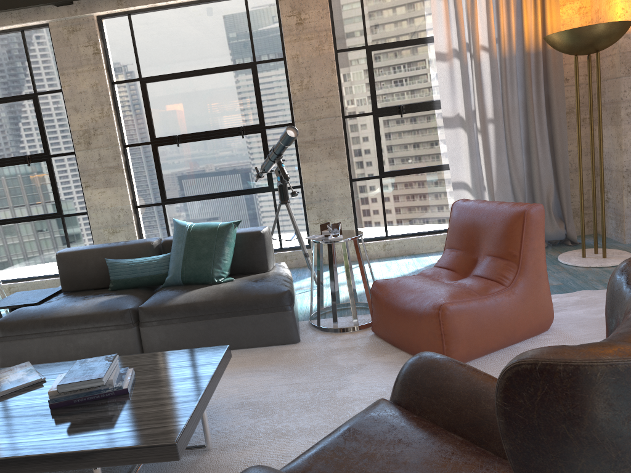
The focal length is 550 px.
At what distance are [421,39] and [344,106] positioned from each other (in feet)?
3.13

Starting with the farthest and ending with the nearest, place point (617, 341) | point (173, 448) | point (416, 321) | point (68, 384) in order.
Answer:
1. point (416, 321)
2. point (68, 384)
3. point (173, 448)
4. point (617, 341)

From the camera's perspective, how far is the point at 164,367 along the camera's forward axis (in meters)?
2.59

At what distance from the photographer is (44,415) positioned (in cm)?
225

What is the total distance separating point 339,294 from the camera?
4083mm

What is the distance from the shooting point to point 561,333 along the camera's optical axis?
3133 mm

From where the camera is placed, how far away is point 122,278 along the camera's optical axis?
3932 mm

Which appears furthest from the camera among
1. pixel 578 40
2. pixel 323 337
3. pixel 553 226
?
pixel 553 226

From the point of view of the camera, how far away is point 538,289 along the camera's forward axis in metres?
3.10

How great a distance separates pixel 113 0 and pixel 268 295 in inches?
137

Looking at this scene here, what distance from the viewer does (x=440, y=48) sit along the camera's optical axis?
5.02 meters

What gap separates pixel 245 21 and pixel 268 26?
0.74 ft

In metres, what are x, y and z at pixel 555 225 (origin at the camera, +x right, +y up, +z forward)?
(2.18, 0.10, 4.97)

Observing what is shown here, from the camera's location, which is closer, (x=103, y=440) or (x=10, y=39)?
(x=103, y=440)

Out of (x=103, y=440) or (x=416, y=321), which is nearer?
(x=103, y=440)

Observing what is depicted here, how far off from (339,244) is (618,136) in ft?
8.84

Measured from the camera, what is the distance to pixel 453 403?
1624 millimetres

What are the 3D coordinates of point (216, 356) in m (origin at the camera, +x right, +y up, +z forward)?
(-0.48, -0.58, 2.63)

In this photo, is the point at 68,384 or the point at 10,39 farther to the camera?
the point at 10,39

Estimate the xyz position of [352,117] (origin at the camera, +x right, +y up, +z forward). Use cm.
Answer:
(37, 117, 536)

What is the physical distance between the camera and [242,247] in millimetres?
3980

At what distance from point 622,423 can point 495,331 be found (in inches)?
89.1

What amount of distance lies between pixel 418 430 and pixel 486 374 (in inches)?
11.0
